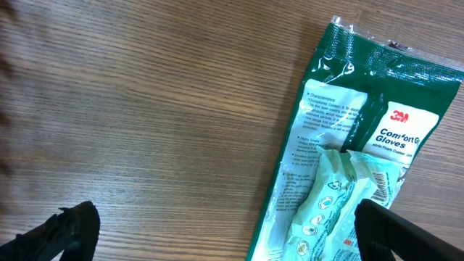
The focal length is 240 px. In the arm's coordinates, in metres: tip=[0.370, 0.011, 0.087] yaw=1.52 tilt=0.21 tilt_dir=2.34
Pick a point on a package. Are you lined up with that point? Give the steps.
Package: at (378, 90)
Where the gripper would land: (213, 136)
Gap right in the picture ≈ 0.128 m
Gap up in the picture ≈ 0.037 m
Picture right, in the arm's axes = (cos(yaw), sin(yaw)) = (cos(1.52), sin(1.52)) = (0.051, 0.999)
Picture up, in the arm's axes = (-sin(yaw), cos(yaw)) = (-0.999, 0.051)
Move = gap right × picture right + gap up × picture up = 0.128 × (0.051, 0.999) + 0.037 × (-0.999, 0.051) = (-0.030, 0.130) m
New position = tip + move = (0.370, 0.011) + (-0.030, 0.130) = (0.340, 0.141) m
Distance to move = √((-0.030)² + 0.130²) = 0.133 m
Lined up (within 0.02 m)? 0.133 ≥ 0.02, so no
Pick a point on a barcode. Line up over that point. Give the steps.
Barcode: at (380, 195)
Where the gripper would land: (213, 136)
Gap right in the picture ≈ 0.128 m
Gap up in the picture ≈ -0.042 m
Picture right, in the arm's axes = (cos(yaw), sin(yaw)) = (cos(1.52), sin(1.52)) = (0.051, 0.999)
Picture up, in the arm's axes = (-sin(yaw), cos(yaw)) = (-0.999, 0.051)
Move = gap right × picture right + gap up × picture up = 0.128 × (0.051, 0.999) + (-0.042) × (-0.999, 0.051) = (0.048, 0.126) m
New position = tip + move = (0.370, 0.011) + (0.048, 0.126) = (0.418, 0.137) m
Distance to move = √(0.048² + 0.126²) = 0.135 m
Lined up to begin with (within 0.02 m)? 0.135 ≥ 0.02, so no
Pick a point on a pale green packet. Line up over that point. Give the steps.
Pale green packet: at (321, 238)
Where the gripper would land: (213, 136)
Gap right in the picture ≈ 0.090 m
Gap up in the picture ≈ -0.087 m
Picture right, in the arm's axes = (cos(yaw), sin(yaw)) = (cos(1.52), sin(1.52)) = (0.051, 0.999)
Picture up, in the arm's axes = (-sin(yaw), cos(yaw)) = (-0.999, 0.051)
Move = gap right × picture right + gap up × picture up = 0.090 × (0.051, 0.999) + (-0.087) × (-0.999, 0.051) = (0.092, 0.085) m
New position = tip + move = (0.370, 0.011) + (0.092, 0.085) = (0.462, 0.096) m
Distance to move = √(0.092² + 0.085²) = 0.125 m
Lined up to begin with (within 0.02 m)? 0.125 ≥ 0.02, so no
